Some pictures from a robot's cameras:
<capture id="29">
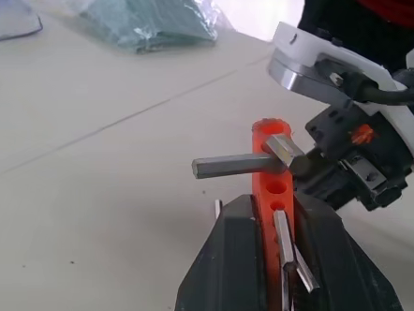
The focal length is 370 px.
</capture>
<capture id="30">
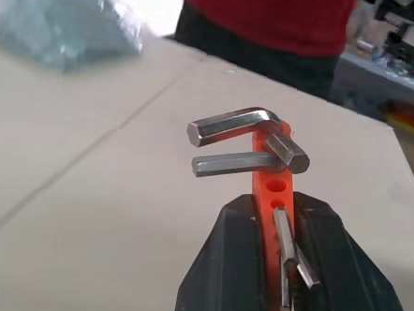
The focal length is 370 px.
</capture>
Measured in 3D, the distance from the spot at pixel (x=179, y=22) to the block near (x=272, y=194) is 879 mm.
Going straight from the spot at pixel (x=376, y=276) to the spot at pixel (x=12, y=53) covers 510 mm.
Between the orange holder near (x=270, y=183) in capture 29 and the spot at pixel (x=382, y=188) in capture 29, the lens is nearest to the orange holder near (x=270, y=183) in capture 29.
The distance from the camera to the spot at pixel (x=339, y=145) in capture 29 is 196 mm.
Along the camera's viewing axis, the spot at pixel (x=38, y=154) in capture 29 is 269 mm out.
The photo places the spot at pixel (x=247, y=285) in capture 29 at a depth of 60 mm.
